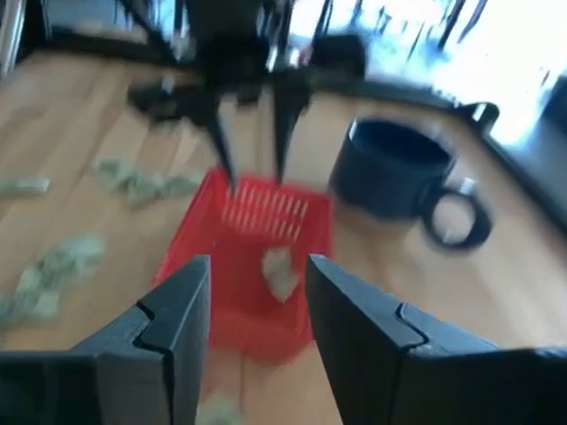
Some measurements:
<question>How far forward is the red basket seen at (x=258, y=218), measured from the fingertips along where the gripper points (centimeters)? Leave out the unit.</question>
<answer>23.8</answer>
